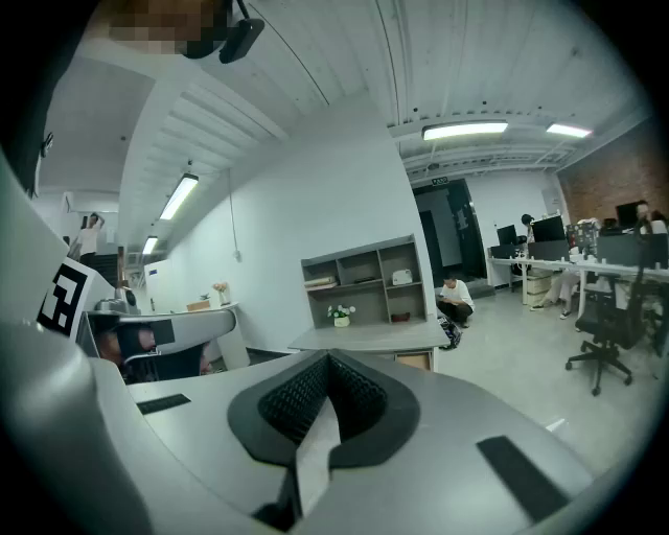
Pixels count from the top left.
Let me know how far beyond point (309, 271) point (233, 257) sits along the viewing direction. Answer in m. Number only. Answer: 0.42
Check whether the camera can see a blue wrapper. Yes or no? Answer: no
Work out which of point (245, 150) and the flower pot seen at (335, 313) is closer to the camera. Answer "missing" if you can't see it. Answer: flower pot seen at (335, 313)
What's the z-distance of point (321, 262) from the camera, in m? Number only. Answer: 1.20
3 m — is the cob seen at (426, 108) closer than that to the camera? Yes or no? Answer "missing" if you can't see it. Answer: missing
